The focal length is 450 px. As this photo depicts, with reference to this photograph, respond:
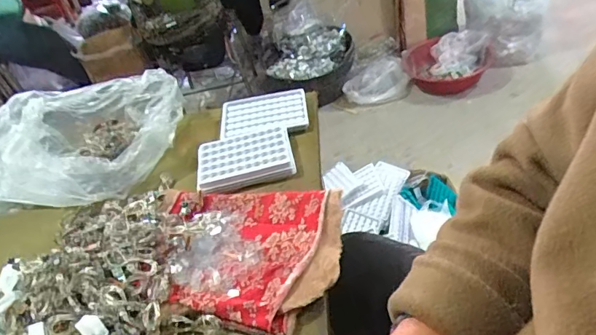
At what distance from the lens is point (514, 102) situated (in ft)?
5.564

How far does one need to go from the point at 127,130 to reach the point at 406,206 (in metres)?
0.625

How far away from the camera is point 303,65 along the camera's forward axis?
182.4 centimetres

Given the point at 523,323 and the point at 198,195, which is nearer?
the point at 523,323

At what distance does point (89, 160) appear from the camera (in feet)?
1.893

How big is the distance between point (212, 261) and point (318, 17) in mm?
1601

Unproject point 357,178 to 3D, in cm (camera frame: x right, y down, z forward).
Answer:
(14.5, 2.6, 110.3)

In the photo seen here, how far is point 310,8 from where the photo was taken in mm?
1860

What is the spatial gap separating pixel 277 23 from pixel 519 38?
102.5 cm

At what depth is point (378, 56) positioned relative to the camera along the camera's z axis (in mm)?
1919

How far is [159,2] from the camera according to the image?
5.232 ft

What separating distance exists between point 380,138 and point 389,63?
379 millimetres

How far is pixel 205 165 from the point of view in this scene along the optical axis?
0.590 m

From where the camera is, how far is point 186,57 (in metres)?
1.934

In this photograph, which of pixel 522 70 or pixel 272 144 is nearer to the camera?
pixel 272 144

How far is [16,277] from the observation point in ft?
1.665

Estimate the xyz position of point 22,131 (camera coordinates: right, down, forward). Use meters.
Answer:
(-0.321, -0.042, 0.526)

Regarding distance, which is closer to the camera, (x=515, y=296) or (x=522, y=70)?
(x=515, y=296)

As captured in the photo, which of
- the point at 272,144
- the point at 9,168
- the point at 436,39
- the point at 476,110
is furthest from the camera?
the point at 436,39

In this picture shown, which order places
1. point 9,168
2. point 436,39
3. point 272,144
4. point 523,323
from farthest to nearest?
1. point 436,39
2. point 272,144
3. point 9,168
4. point 523,323

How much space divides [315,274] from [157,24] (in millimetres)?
1482

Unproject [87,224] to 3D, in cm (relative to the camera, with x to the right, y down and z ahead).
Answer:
(-24.1, 6.5, 51.6)

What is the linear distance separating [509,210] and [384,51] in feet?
5.625
